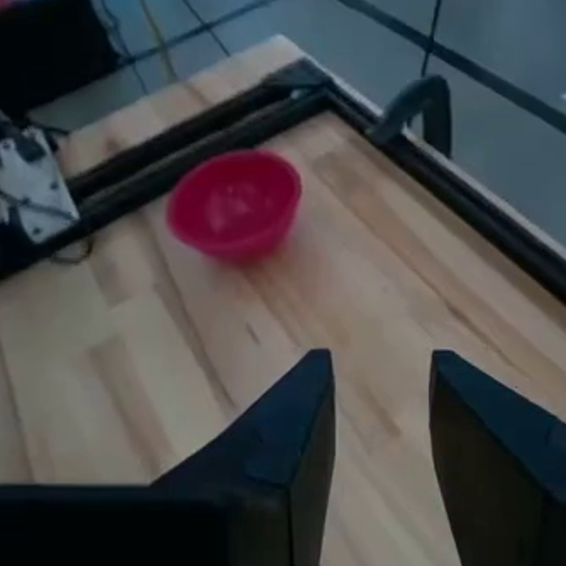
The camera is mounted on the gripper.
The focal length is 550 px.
fingertips to the magenta bowl @ (236, 207), forward component along the gripper's pointing direction only (metres)? Use a full sentence. -> In the gripper's forward direction, the gap from the tips to the magenta bowl @ (236, 207) measures 0.393 meters.
What lateral correction lines the TCP up with the magenta bowl @ (236, 207) (metres)? Use a full sentence. -> The lateral move that lines the hand up with the magenta bowl @ (236, 207) is 0.096 meters left.
